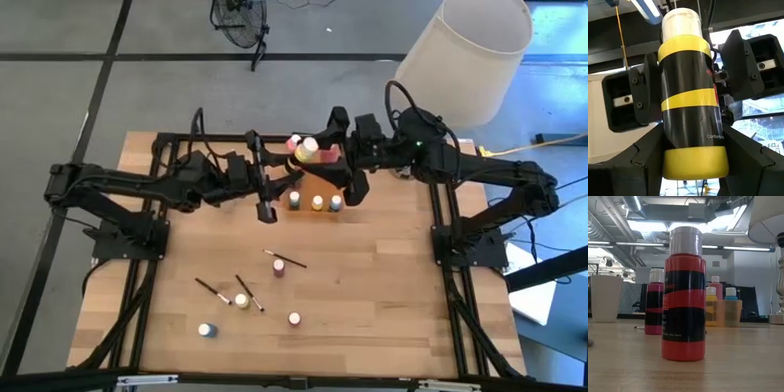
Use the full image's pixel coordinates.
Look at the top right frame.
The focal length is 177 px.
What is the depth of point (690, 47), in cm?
9.9
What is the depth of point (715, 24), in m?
3.132
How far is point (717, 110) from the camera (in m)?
0.093
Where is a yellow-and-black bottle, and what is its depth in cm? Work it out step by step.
Pixel: (689, 93)
Edge pixels: (661, 94), (716, 92)
Apparent span = sqrt((716 - 661)^2 + (94 - 92)^2) = 55 px
Real span: about 3.0 cm
Depth = focal length * real span / apparent span = 177 * 3.0 / 55 = 9.7 cm
